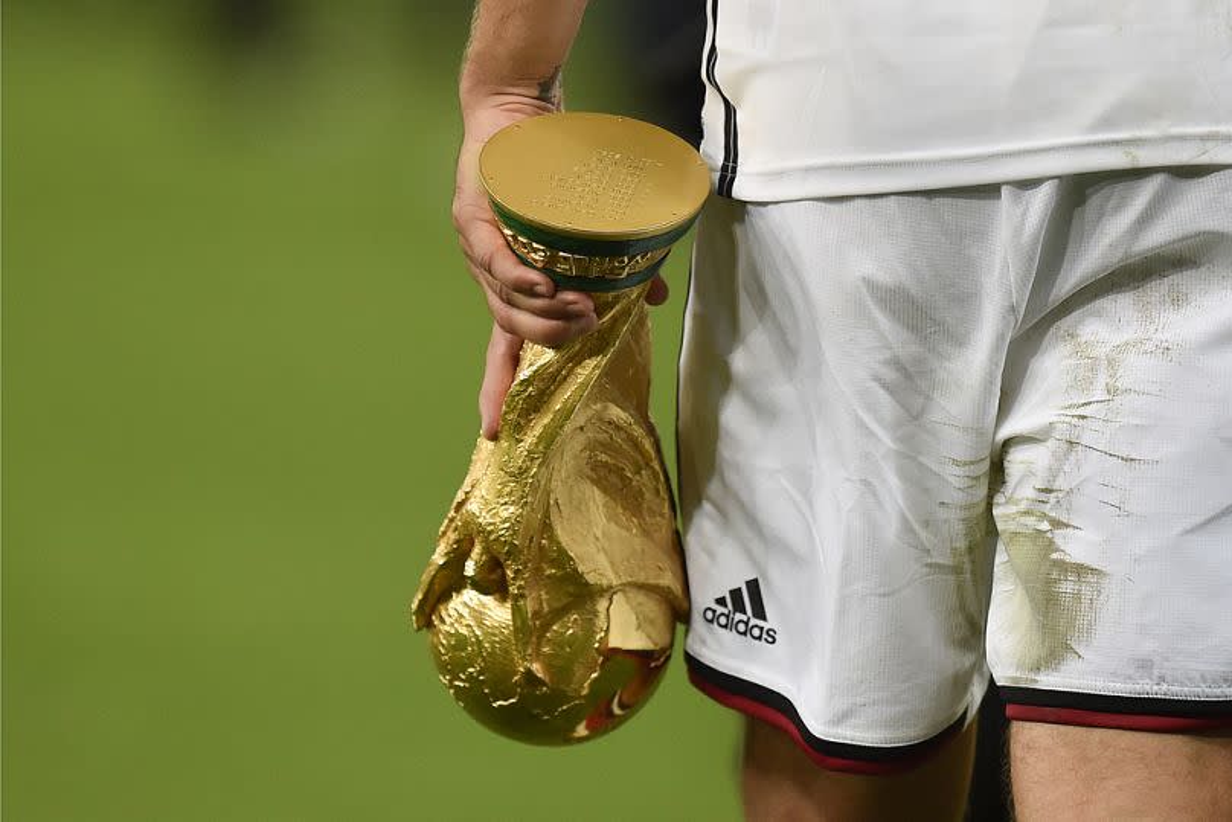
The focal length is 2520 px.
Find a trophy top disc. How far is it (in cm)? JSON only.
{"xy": [595, 176], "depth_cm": 142.7}
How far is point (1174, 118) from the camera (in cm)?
130.7
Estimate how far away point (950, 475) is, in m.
1.403
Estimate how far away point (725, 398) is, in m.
1.514
